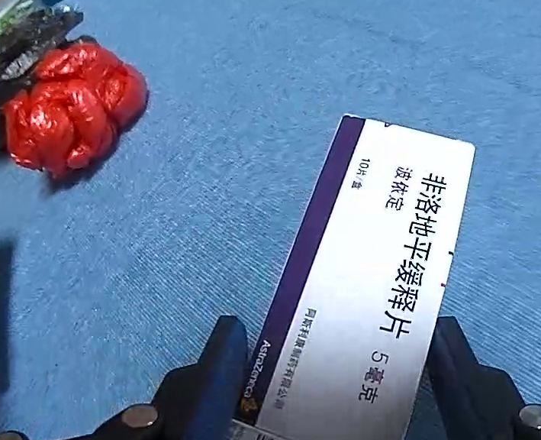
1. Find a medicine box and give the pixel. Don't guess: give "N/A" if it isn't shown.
(362, 314)
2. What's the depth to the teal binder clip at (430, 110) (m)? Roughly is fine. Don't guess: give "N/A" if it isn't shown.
N/A
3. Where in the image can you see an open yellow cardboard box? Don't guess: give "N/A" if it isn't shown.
N/A
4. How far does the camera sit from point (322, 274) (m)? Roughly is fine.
Approximately 0.11 m.
